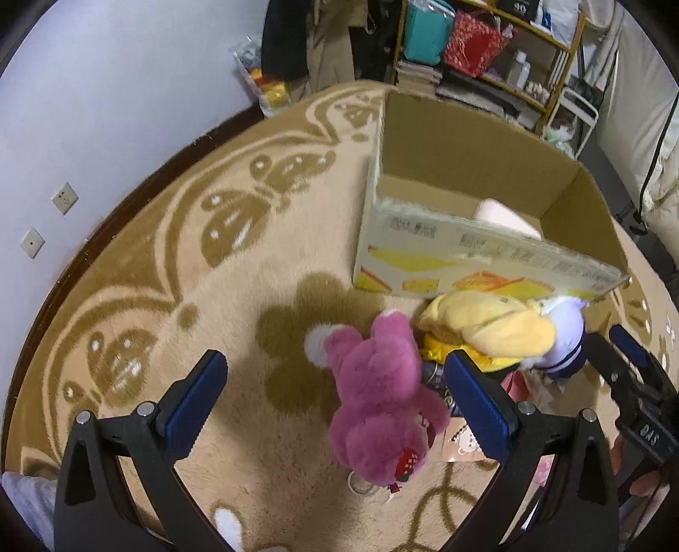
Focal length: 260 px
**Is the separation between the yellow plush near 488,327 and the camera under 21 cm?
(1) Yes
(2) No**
1

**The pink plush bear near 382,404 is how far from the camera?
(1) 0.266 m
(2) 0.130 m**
2

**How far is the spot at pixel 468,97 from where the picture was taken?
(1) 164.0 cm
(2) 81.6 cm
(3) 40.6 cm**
2

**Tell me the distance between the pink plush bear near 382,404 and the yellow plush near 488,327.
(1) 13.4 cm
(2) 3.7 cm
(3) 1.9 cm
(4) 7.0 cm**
4

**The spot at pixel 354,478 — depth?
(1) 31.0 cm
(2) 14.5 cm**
2

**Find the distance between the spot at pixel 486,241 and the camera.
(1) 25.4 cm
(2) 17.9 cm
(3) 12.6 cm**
3

